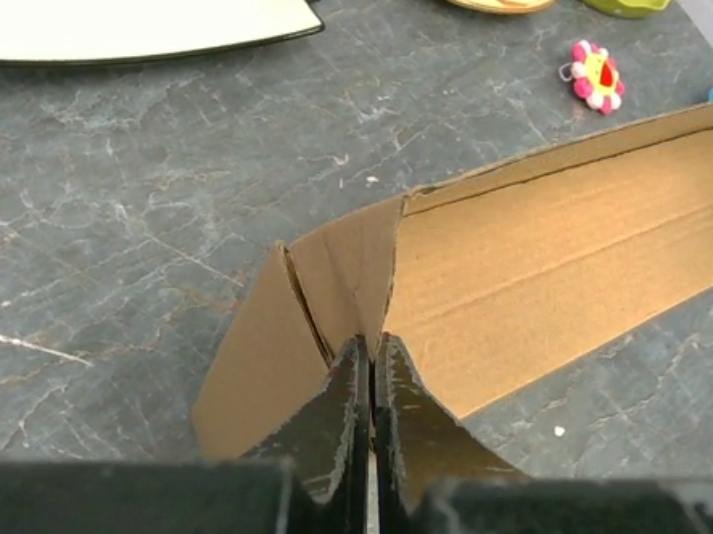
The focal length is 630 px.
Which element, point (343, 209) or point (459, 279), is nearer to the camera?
point (459, 279)

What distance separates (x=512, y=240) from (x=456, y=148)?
28.1cm

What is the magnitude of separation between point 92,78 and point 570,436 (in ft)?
1.207

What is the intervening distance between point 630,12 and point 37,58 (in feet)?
1.814

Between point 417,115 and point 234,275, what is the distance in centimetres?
19.8

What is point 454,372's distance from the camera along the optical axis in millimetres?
178

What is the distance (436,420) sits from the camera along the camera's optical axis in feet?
0.306

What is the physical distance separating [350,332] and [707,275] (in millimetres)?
157

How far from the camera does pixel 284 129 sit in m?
0.419

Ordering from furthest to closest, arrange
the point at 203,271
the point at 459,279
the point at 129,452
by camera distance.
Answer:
the point at 203,271 → the point at 129,452 → the point at 459,279

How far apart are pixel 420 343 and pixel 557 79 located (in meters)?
0.450

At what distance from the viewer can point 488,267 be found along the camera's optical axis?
0.635 feet

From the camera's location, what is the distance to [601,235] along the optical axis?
0.217m

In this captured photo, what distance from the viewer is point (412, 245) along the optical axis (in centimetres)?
18.7

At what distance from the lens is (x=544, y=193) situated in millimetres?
212

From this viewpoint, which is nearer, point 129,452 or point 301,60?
point 129,452

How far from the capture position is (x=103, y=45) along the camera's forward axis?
0.358m

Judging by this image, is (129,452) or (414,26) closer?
(129,452)

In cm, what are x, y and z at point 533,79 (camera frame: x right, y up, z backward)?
(15.3, 16.2, -54.0)

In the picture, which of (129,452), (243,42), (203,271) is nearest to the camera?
(129,452)

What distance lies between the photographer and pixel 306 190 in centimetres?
40.4

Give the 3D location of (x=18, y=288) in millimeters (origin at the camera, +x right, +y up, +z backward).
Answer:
(-167, -11, -316)

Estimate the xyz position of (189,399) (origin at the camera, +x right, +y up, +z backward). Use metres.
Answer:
(-0.084, -0.067, -0.321)
